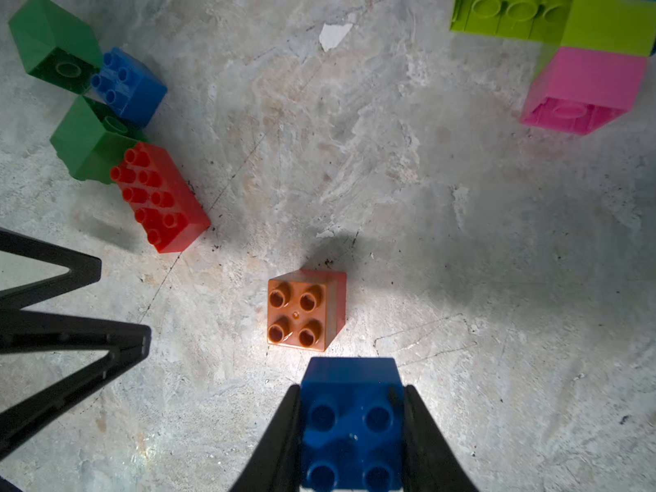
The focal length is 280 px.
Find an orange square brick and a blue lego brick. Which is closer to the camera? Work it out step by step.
Orange square brick: pixel (307, 294), depth ≈ 13.4 cm
Blue lego brick: pixel (126, 84), depth ≈ 17.9 cm
Comparison: 13.4 < 17.9
Answer: orange square brick
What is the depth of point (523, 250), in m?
0.149
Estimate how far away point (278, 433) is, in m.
0.073
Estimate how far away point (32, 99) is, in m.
0.217
